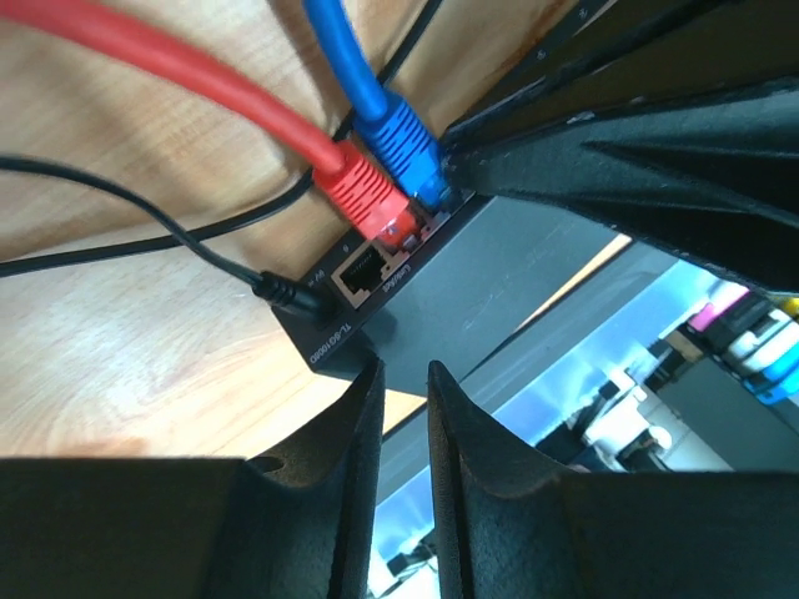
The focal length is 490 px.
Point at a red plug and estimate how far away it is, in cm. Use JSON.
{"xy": [372, 205], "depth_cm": 11.1}
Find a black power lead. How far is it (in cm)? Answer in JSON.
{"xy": [65, 258], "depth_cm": 8.9}
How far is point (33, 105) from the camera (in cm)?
7.2
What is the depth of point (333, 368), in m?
0.133
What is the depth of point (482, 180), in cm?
10.8
